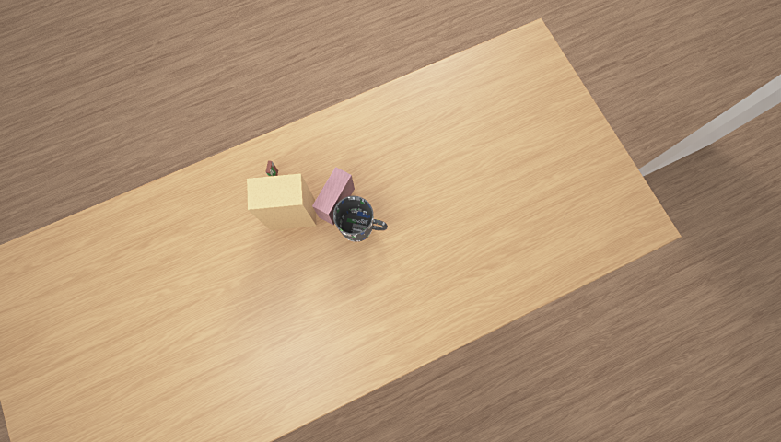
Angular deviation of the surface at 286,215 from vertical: 0 deg
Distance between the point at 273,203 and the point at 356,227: 23 cm
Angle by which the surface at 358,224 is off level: 0 deg
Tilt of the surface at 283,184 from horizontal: 0 deg
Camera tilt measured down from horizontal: 76 deg
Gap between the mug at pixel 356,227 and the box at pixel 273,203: 5 cm
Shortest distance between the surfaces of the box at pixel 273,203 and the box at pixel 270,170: 5 cm
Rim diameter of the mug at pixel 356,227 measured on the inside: 8 cm
